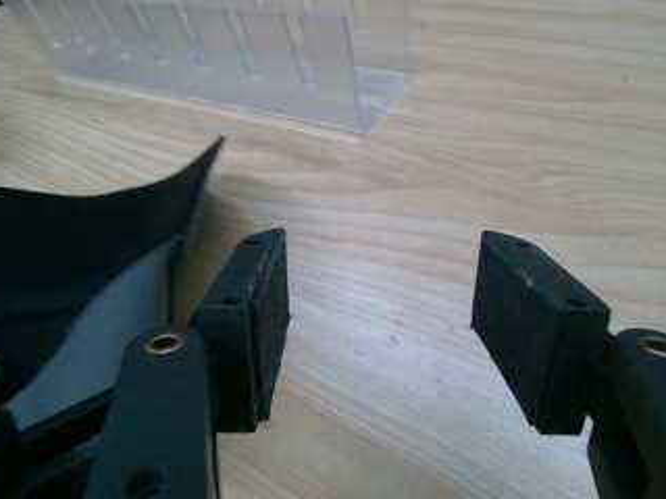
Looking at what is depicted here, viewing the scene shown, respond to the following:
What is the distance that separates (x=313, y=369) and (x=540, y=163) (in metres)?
0.151

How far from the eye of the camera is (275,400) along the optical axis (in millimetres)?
166

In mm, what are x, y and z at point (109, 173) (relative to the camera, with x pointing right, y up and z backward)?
(-136, 46, -277)

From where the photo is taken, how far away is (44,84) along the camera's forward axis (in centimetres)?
37.5

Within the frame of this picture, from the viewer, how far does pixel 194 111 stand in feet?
1.008

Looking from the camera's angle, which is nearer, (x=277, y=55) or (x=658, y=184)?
(x=658, y=184)

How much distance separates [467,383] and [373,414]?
0.114ft

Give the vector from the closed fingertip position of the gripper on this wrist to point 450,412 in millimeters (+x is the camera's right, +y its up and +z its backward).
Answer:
(28, -49, -40)

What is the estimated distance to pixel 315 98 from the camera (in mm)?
257

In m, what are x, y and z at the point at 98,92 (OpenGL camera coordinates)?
(-0.179, 0.120, -0.349)

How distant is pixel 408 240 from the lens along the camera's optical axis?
20.5 centimetres

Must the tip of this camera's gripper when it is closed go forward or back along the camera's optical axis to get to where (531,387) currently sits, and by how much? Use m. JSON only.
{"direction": "back", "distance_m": 0.033}

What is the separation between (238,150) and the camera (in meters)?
0.270

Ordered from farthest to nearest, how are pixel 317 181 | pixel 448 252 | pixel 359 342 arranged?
pixel 317 181 → pixel 448 252 → pixel 359 342

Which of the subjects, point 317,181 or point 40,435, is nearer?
point 40,435

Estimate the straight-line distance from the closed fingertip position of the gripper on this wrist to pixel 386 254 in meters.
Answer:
0.090

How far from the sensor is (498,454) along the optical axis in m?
0.142

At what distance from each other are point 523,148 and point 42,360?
243 mm

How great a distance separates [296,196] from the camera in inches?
9.30

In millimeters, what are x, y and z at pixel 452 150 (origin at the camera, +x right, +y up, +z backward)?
(64, 53, -239)

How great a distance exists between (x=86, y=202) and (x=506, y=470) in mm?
243

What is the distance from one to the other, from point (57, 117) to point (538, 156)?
32.8 centimetres

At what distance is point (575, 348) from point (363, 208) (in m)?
0.156

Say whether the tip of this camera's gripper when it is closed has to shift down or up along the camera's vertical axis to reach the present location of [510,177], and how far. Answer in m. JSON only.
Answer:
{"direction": "up", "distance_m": 0.042}

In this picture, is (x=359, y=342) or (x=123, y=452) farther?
(x=359, y=342)

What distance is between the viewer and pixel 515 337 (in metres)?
0.086

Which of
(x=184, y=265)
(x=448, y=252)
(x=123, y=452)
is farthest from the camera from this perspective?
(x=184, y=265)
